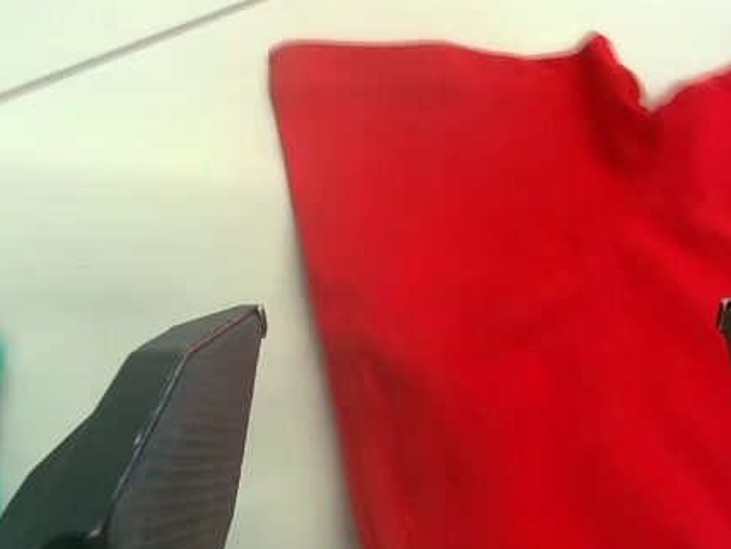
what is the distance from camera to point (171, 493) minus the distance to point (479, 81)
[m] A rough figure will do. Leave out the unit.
-0.15
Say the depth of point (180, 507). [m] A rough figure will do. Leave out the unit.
0.07
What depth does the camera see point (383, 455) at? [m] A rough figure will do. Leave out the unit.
0.14
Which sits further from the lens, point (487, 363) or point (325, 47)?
point (325, 47)
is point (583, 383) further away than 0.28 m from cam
No
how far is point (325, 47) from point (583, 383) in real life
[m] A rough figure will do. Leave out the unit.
0.14
